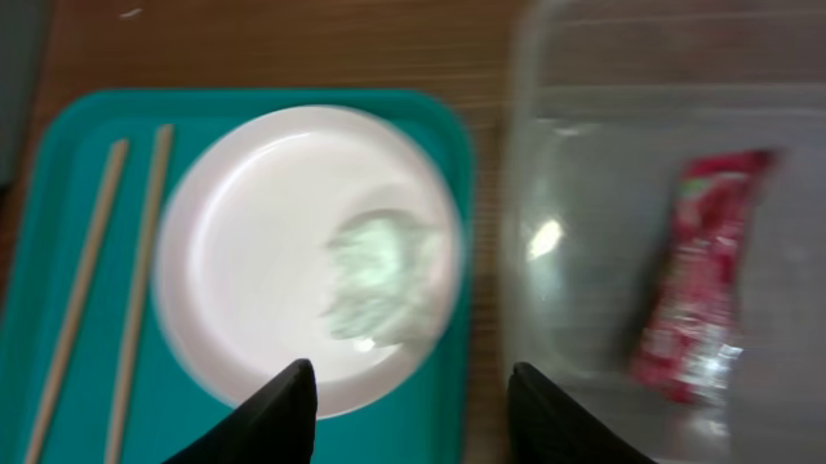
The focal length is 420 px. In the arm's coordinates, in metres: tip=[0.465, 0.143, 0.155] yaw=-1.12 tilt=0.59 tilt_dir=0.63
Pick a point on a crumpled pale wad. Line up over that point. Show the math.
Crumpled pale wad: at (374, 279)
Spot straight below the gripper: (439, 332)
Offset right in the image ≈ -0.040 m
Offset up in the image ≈ 0.030 m
Image right, in the arm's axes = (cos(yaw), sin(yaw)) = (cos(-1.12), sin(-1.12)) = (0.436, -0.900)
Image up, in the arm's axes = (-sin(yaw), cos(yaw)) = (0.900, 0.436)
Move = offset right × image right + offset up × image up = -0.040 × (0.436, -0.900) + 0.030 × (0.900, 0.436) = (0.010, 0.049) m
New position = tip + move = (0.465, 0.143) + (0.010, 0.049) = (0.475, 0.192) m
Length of the move = √(0.010² + 0.049²) = 0.050 m
Lined up to begin with (within 0.02 m)? 0.050 ≥ 0.02, so no
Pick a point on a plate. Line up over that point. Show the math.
Plate: at (258, 205)
Spot straight below the gripper: (439, 332)
Offset right in the image ≈ -0.118 m
Offset up in the image ≈ 0.077 m
Image right, in the arm's axes = (cos(yaw), sin(yaw)) = (cos(-1.12), sin(-1.12)) = (0.436, -0.900)
Image up, in the arm's axes = (-sin(yaw), cos(yaw)) = (0.900, 0.436)
Move = offset right × image right + offset up × image up = -0.118 × (0.436, -0.900) + 0.077 × (0.900, 0.436) = (0.018, 0.140) m
New position = tip + move = (0.465, 0.143) + (0.018, 0.140) = (0.483, 0.283) m
Length of the move = √(0.018² + 0.140²) = 0.141 m
Lined up to begin with (within 0.02 m)? 0.141 ≥ 0.02, so no
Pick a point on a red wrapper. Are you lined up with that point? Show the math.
Red wrapper: at (698, 297)
Spot straight below the gripper: (439, 332)
Offset right in the image ≈ 0.130 m
Offset up in the image ≈ 0.020 m
Image right, in the arm's axes = (cos(yaw), sin(yaw)) = (cos(-1.12), sin(-1.12)) = (0.436, -0.900)
Image up, in the arm's axes = (-sin(yaw), cos(yaw)) = (0.900, 0.436)
Move = offset right × image right + offset up × image up = 0.130 × (0.436, -0.900) + 0.020 × (0.900, 0.436) = (0.075, -0.108) m
New position = tip + move = (0.465, 0.143) + (0.075, -0.108) = (0.540, 0.035) m
Length of the move = √(0.075² + (-0.108)²) = 0.131 m
Lined up (within 0.02 m)? 0.131 ≥ 0.02, so no
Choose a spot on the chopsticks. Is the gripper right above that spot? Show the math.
Chopsticks: at (80, 284)
Spot straight below the gripper: (439, 332)
Offset right in the image ≈ -0.248 m
Offset up in the image ≈ 0.025 m
Image right, in the arm's axes = (cos(yaw), sin(yaw)) = (cos(-1.12), sin(-1.12)) = (0.436, -0.900)
Image up, in the arm's axes = (-sin(yaw), cos(yaw)) = (0.900, 0.436)
Move = offset right × image right + offset up × image up = -0.248 × (0.436, -0.900) + 0.025 × (0.900, 0.436) = (-0.086, 0.234) m
New position = tip + move = (0.465, 0.143) + (-0.086, 0.234) = (0.379, 0.377) m
Length of the move = √((-0.086)² + 0.234²) = 0.249 m
Lined up (within 0.02 m)? 0.249 ≥ 0.02, so no
